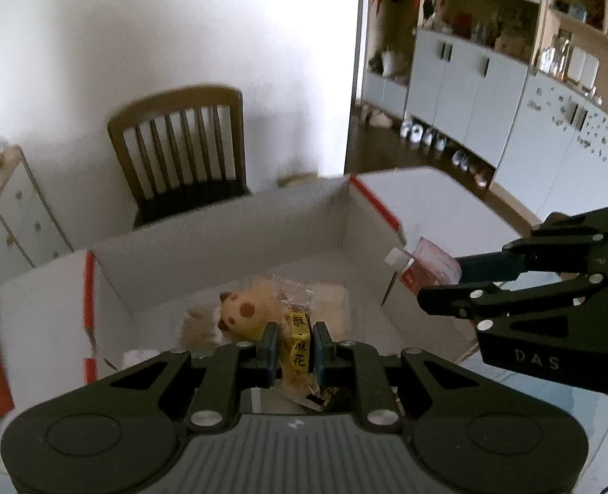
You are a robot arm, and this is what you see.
what is distance between the spotted plush toy at pixel (x=246, y=311) and the open red-and-white box at pixel (x=226, y=247)
Measure in m. Answer in a sentence.
=> I'd say 0.096 m.
Of the spotted plush toy at pixel (x=246, y=311) and pixel (x=486, y=110), which is a longer way from the camera? Answer in a sentence.
=> Pixel (x=486, y=110) is the more distant one.
How far away does the open red-and-white box at pixel (x=226, y=247) sit from the point where this was shot (m)? Tell me briefly.
=> Maybe 0.301 m.
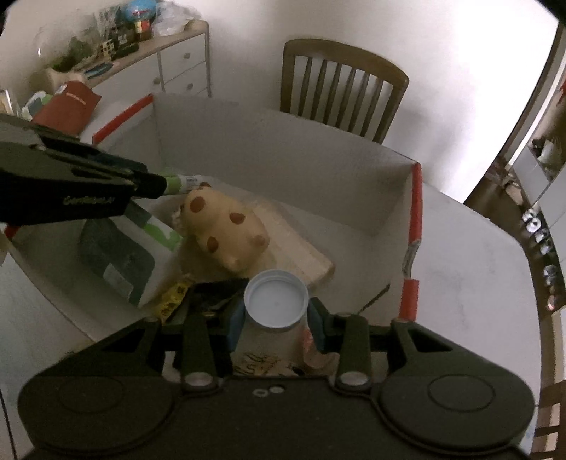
what is distance between the white-capped jar at pixel (x=276, y=301) and the green-and-white pack at pixel (x=131, y=248)
Measure in m. Answer in a sentence.
=> I'd say 0.123 m.
Of the wooden chair at pixel (x=348, y=58) and pixel (x=57, y=180), which is a longer way from the camera? Answer in a sentence.
=> The wooden chair at pixel (x=348, y=58) is the more distant one.
How far away does pixel (x=270, y=366) sit from the point where this was shot (m)? Tell me briefly.
=> Maybe 0.172 m.
